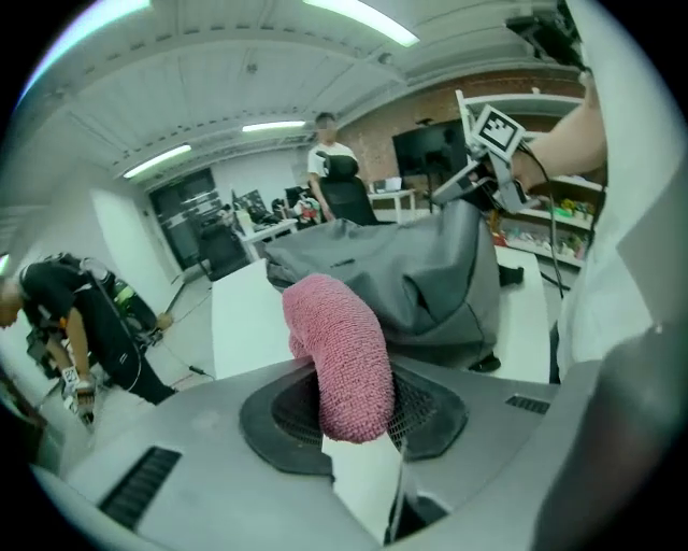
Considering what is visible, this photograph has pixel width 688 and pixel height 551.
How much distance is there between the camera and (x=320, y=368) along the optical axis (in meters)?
0.074

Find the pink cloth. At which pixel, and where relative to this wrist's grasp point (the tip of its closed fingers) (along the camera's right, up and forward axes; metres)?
[339, 356], offset (-0.012, 0.015, -0.038)

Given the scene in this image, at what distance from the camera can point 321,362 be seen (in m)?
0.075

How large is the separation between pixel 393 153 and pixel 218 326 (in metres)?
3.684

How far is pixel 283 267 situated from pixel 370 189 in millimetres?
3738

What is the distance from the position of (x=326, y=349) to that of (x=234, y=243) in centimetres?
268.3

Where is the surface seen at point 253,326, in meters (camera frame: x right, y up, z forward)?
(-0.177, -0.097, 0.273)

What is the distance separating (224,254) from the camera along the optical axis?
2.015 meters

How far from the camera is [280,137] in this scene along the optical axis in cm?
320.3

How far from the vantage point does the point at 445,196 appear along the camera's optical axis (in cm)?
24.3

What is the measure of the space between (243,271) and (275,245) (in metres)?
0.308

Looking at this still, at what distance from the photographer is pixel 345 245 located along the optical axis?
0.357 meters

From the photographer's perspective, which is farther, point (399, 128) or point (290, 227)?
point (399, 128)

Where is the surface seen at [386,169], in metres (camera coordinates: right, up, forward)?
(0.813, 2.214, 3.016)

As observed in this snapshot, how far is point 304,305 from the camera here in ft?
0.294

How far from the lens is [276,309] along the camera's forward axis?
0.308m

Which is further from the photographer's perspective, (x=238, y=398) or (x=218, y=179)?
(x=218, y=179)
